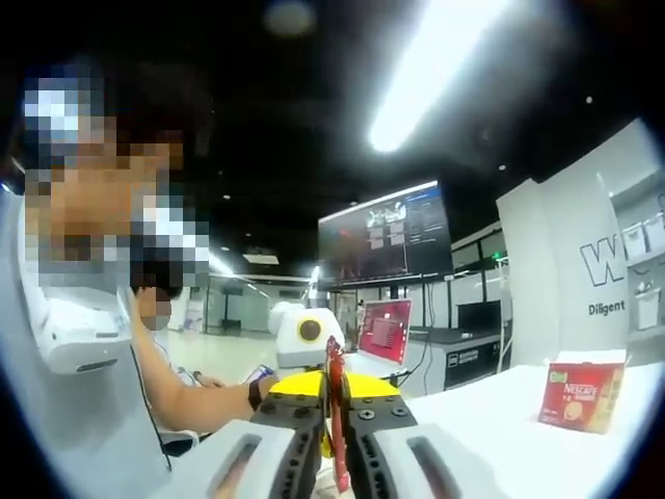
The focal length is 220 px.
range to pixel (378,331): 0.84 m.
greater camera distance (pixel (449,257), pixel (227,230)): Pixel (227,230).
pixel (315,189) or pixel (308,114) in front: Pixel (308,114).
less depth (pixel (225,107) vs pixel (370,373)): Pixel (370,373).
